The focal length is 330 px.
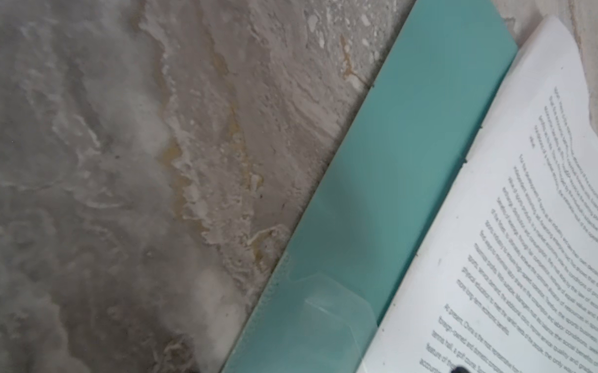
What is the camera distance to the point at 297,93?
0.112 meters

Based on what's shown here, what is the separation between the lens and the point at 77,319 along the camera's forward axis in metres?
0.085

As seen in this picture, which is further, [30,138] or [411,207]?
[411,207]

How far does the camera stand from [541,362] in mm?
174

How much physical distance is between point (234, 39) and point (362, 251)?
8.2 centimetres

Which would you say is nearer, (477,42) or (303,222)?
(303,222)

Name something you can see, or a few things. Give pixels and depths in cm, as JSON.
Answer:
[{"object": "files", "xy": [553, 228], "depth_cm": 18.4}]

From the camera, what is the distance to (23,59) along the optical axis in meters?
0.081

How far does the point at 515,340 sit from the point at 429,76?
0.140 metres

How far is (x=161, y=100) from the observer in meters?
0.094

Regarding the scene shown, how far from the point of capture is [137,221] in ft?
0.299

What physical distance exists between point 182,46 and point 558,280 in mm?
227

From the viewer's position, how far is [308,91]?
0.375ft

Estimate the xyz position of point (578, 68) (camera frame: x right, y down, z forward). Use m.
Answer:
(0.181, -0.071, 0.201)

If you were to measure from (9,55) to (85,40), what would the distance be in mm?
15

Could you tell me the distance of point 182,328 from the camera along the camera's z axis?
0.316ft

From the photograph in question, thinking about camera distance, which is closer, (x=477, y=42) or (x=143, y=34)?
(x=143, y=34)

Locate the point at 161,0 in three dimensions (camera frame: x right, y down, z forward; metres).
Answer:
(-0.036, -0.047, 0.094)
